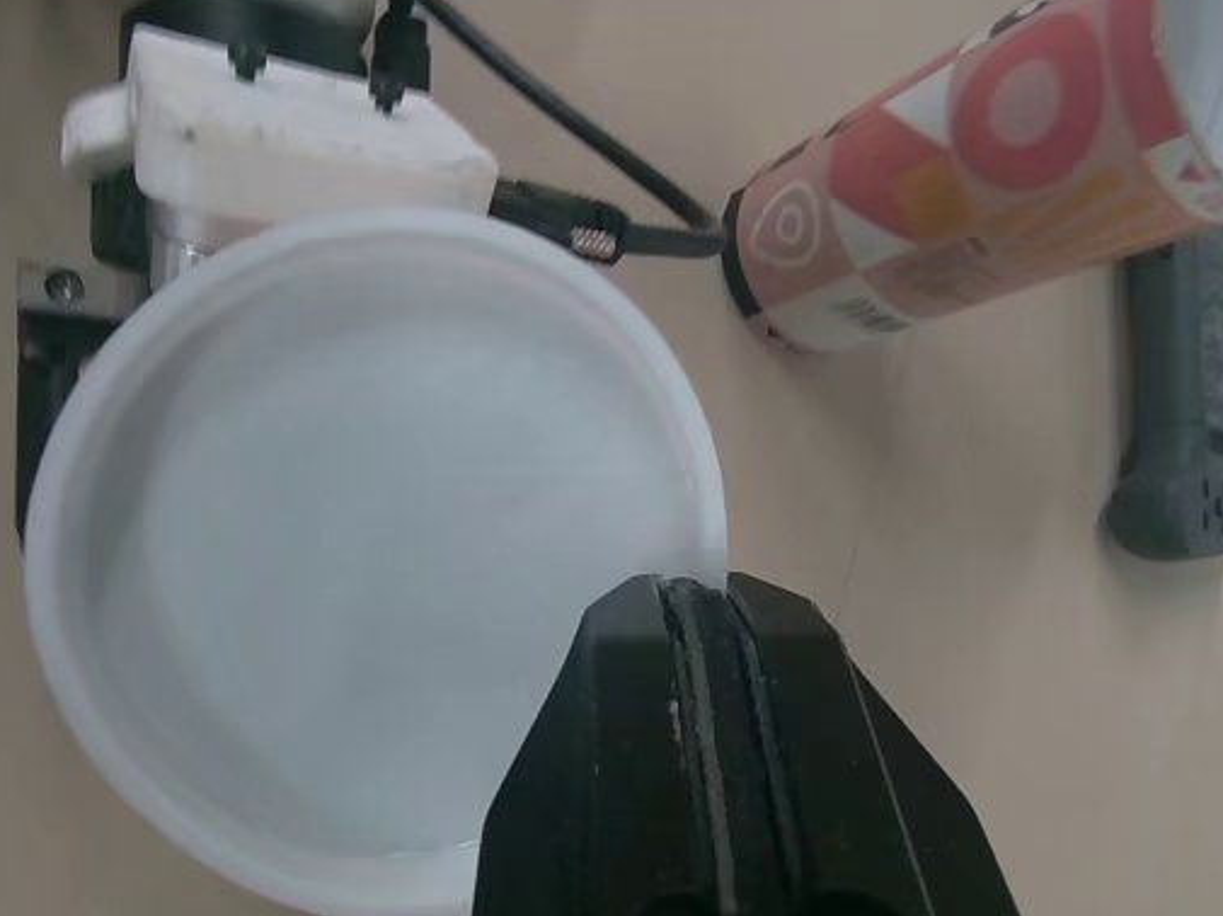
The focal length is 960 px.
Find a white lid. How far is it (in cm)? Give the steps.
Pixel: (354, 558)
Edge pixels: (146, 814), (567, 258)
Size in the image = sqrt((567 - 146)^2 + (814 - 258)^2) = 697 px
Real size ≈ 6.9 cm
Depth = focal length * real size / size in the image = 960 * 6.9 / 697 = 9.5 cm
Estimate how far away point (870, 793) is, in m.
0.062
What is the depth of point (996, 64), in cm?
21.3
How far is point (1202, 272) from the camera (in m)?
0.405
